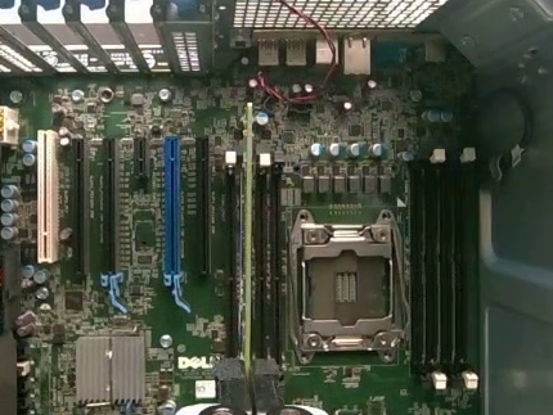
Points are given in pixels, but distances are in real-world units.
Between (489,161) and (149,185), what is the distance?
0.740ft

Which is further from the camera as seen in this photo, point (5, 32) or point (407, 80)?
point (407, 80)

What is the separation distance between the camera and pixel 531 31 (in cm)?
24.8

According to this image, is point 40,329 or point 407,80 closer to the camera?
point 40,329

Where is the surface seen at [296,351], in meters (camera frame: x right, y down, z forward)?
(0.013, 0.096, 0.347)

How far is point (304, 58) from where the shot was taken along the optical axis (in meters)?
0.33

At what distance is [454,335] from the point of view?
0.36 metres

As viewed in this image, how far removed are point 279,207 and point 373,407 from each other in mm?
151

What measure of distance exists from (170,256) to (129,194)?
51mm

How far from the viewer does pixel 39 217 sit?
0.31 meters

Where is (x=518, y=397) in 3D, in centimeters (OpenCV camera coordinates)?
(14.5, 11.4, 32.5)

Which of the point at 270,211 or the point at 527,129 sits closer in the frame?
the point at 527,129

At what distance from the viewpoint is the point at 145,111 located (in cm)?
33.2

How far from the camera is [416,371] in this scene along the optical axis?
35.6 cm

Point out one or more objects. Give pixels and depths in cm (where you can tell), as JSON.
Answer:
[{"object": "ram", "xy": [248, 243]}, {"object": "empty processor socket", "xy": [345, 283], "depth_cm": 34.9}]

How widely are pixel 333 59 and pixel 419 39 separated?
0.199 ft

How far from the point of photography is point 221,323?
342 millimetres

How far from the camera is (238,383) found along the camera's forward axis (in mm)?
123
